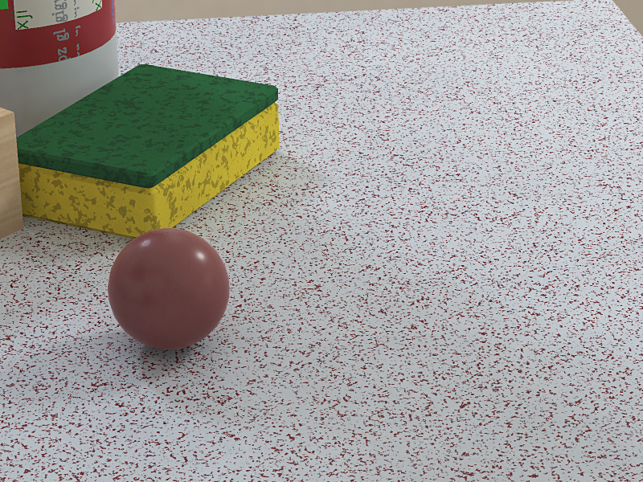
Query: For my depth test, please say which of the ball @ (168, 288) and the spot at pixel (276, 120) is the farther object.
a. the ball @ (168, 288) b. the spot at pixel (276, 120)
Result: b
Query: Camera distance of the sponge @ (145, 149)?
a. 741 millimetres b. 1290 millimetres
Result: a
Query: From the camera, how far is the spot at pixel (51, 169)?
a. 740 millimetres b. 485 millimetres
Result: a
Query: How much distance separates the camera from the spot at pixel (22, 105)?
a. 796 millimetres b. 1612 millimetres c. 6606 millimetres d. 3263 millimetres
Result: a
